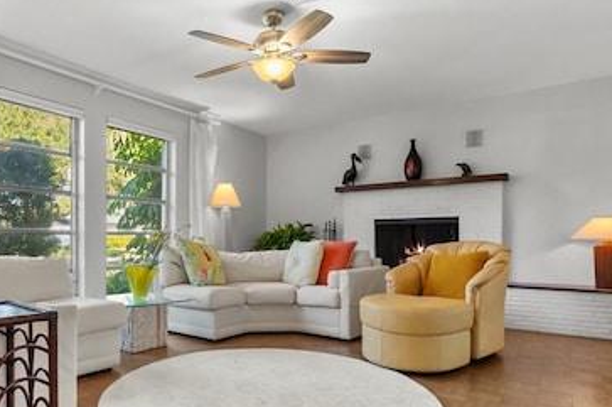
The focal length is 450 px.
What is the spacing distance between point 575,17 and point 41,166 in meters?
4.42

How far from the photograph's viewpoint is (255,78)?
4.53m

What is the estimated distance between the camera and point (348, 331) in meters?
4.07

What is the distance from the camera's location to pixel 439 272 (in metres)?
3.83

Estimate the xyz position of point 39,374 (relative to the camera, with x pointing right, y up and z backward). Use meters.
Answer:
(-1.06, -0.68, -1.59)

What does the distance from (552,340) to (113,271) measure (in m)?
4.31

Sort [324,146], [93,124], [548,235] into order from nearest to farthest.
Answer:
1. [93,124]
2. [548,235]
3. [324,146]

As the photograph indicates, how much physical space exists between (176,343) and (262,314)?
3.00 feet

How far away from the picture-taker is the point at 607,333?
455 cm

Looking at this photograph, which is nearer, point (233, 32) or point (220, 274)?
point (233, 32)

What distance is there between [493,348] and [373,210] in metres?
2.69

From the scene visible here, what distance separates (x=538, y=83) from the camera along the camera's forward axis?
5.20 m

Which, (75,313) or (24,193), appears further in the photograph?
(24,193)

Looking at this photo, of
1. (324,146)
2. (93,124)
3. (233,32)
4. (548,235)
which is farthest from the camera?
(324,146)

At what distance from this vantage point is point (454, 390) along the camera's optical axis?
284 cm

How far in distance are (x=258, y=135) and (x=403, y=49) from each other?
3.18 metres

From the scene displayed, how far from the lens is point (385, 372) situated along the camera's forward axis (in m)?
3.08

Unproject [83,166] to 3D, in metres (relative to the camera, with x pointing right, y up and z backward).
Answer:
(-2.19, 0.36, -4.14)

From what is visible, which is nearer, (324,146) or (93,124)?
(93,124)

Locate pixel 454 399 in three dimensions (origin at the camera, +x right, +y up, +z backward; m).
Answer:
(0.83, -1.15, -2.69)

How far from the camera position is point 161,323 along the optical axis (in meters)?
3.55

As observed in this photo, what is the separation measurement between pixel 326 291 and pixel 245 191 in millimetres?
2706

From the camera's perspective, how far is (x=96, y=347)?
2786 millimetres
